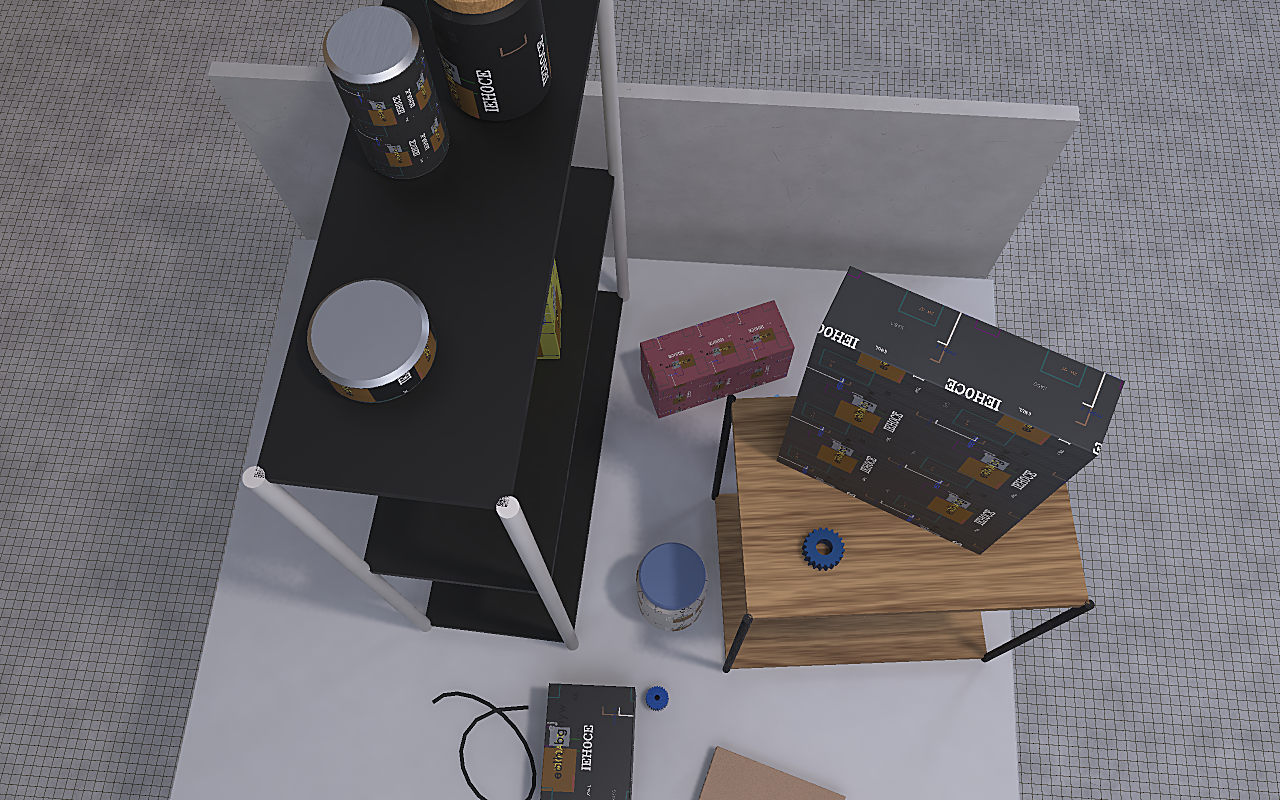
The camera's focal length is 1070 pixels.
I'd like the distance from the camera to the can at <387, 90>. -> Seen from the camera, the can at <387, 90> lies at a depth of 0.73 meters.
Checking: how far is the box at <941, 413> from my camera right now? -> From the viewpoint of this photo, the box at <941, 413> is 0.77 meters away.
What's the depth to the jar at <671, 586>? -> The z-distance from the camera to the jar at <671, 586> is 1.17 meters.
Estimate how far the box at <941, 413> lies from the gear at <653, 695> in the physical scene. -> The distance from the gear at <653, 695> to the box at <941, 413> is 0.61 meters.
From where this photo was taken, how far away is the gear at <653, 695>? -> Seen from the camera, the gear at <653, 695> lies at a depth of 1.24 meters.
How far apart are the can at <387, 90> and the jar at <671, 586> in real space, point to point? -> The 3D distance between the can at <387, 90> and the jar at <671, 586> comes to 0.64 meters.
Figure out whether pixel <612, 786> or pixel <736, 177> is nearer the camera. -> When pixel <736, 177> and pixel <612, 786> are compared by distance to the camera, the closer is pixel <612, 786>.
